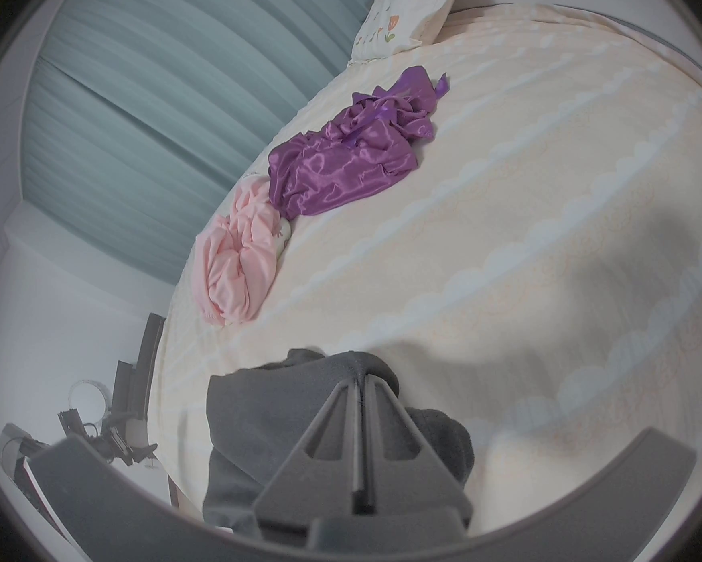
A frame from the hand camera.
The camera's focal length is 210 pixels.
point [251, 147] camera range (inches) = 47
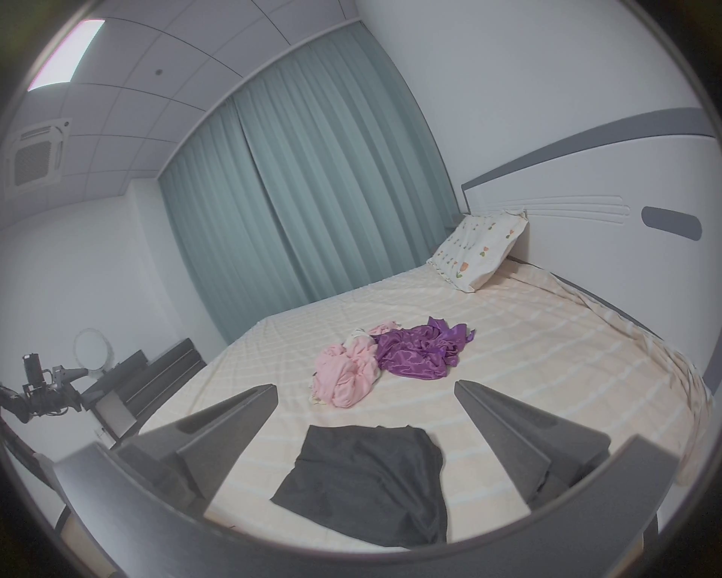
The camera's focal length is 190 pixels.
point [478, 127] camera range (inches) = 27
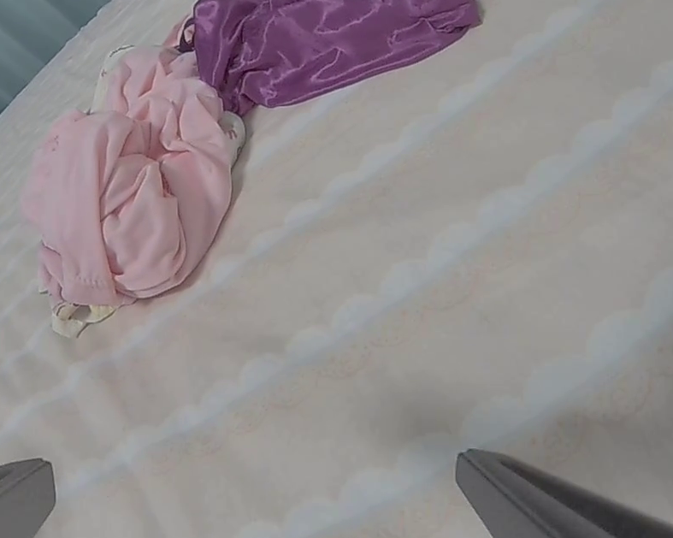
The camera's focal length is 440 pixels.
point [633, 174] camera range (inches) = 7
